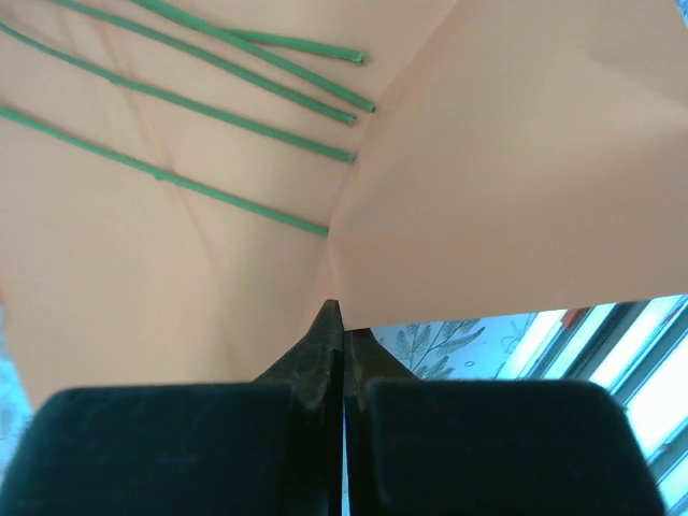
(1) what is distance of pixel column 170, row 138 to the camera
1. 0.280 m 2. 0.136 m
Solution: 1
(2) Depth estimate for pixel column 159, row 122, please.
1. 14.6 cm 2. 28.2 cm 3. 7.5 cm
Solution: 2
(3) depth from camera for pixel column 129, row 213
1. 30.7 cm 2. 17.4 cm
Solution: 1
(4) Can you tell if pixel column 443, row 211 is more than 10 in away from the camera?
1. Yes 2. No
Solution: 2
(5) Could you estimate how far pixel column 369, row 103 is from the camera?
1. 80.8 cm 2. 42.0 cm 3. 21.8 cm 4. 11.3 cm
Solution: 3
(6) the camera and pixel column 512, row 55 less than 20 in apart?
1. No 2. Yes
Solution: 2
